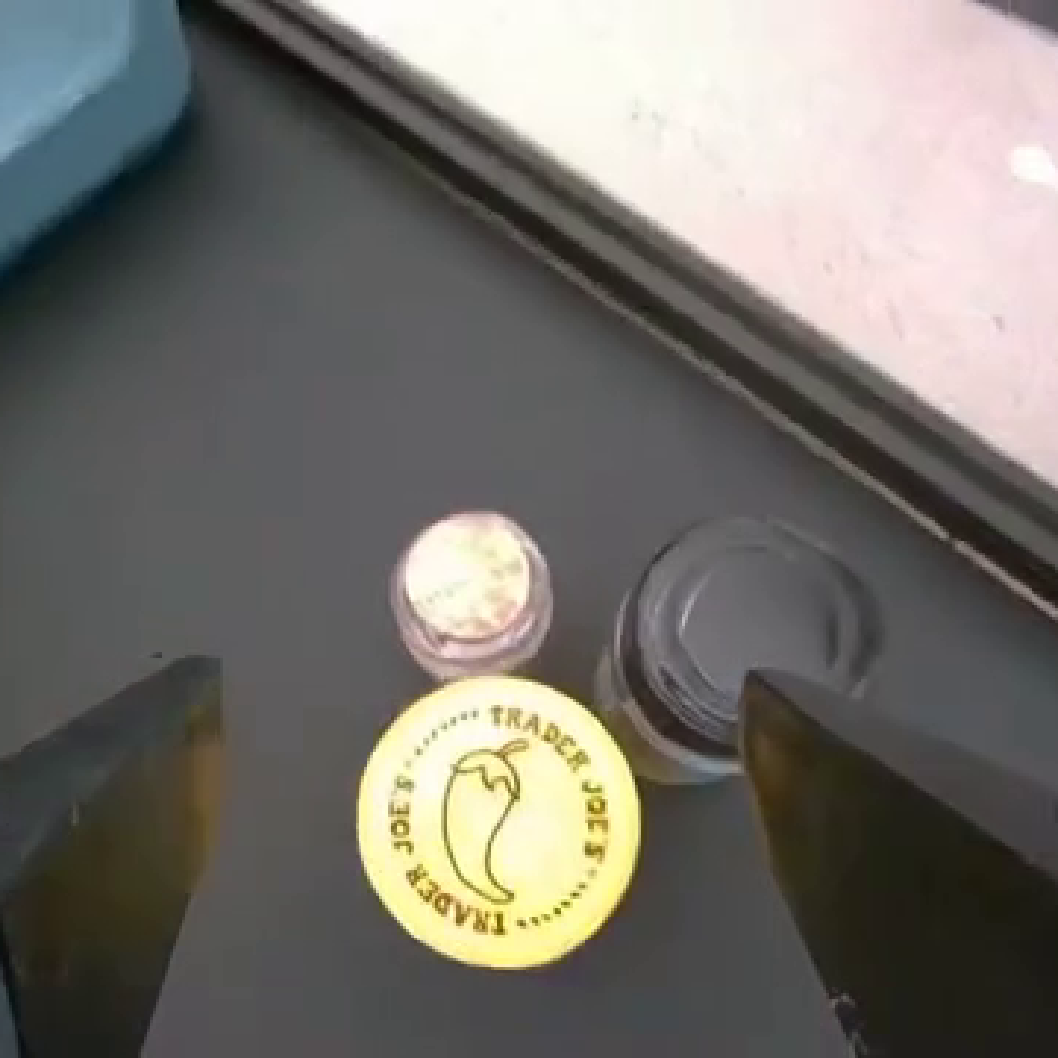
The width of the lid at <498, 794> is 5 cm.
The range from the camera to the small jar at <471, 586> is 22 cm.
